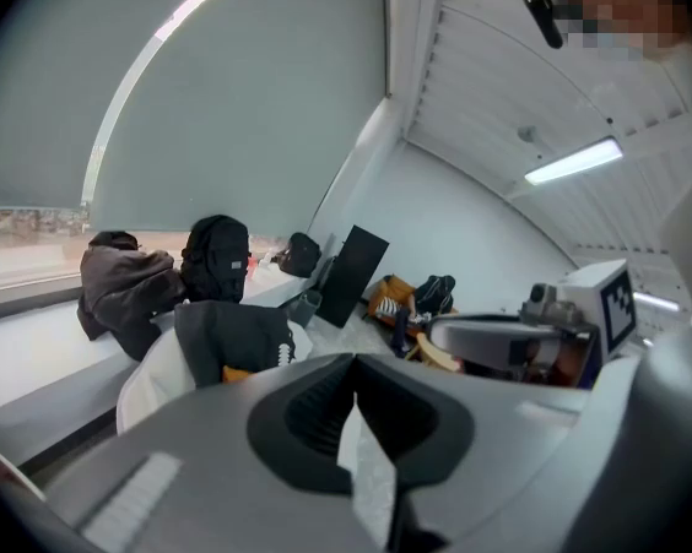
[request] Pick the nearer of the spot at (304, 215) and the spot at (504, 205).
[reply] The spot at (304, 215)
[request] Distance of the spot at (304, 215) relative to the spot at (367, 193) (cm)?
[reply] 138cm
[request] How far apart, point to point, are the spot at (238, 217) and the spot at (401, 131) (cm)?
[reply] 272cm
[request] Estimate the true distance between the spot at (504, 205) and the spot at (454, 289). Answer in cm.
[reply] 171cm
[request] how far away is the spot at (454, 289) from the camera in this shot
Answer in cm.
[reply] 272cm
[request] Looking at this photo, would you say the spot at (401, 131) is nearer to the camera than the spot at (238, 148)?
[reply] No
[request] If I'm looking through this camera, how far away is the spot at (367, 193) (cm)?
[reply] 260cm
[request] How far is the spot at (238, 217) from where the picture was taken (cm)?
[reply] 88cm
